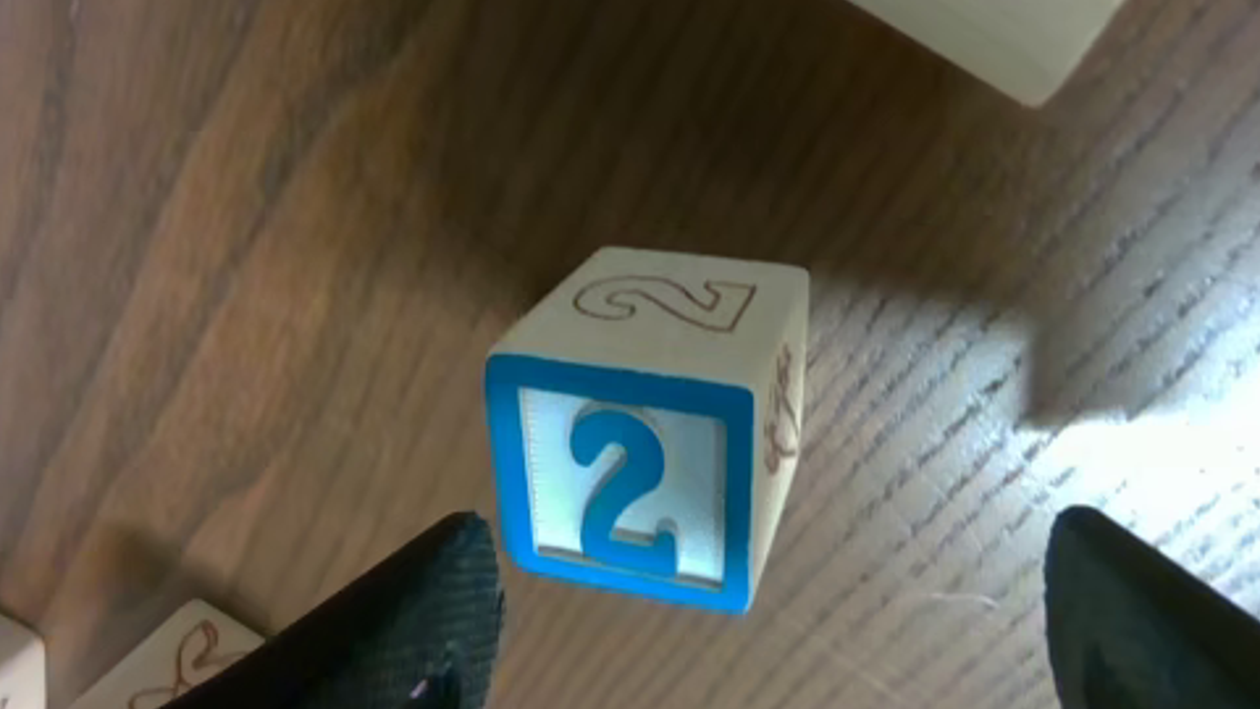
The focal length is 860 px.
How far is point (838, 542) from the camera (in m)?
0.12
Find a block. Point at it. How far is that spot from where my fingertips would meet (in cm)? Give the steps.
Where the fingertips would meet: at (759, 577), depth ≈ 9.5 cm
Block: at (644, 374), depth ≈ 8.3 cm
Forward = object depth − fingertip depth = 8.3 − 9.5 = -1.2 cm
Right of the fingertips ≈ -1.1 cm
Down from the fingertips ≈ -2.4 cm
Total distance = √(forward² + right² + down²) = √((-1.2)² + (-1.1)² + (-2.4)²) = 2.9 cm
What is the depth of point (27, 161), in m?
0.13
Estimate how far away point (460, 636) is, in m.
0.09
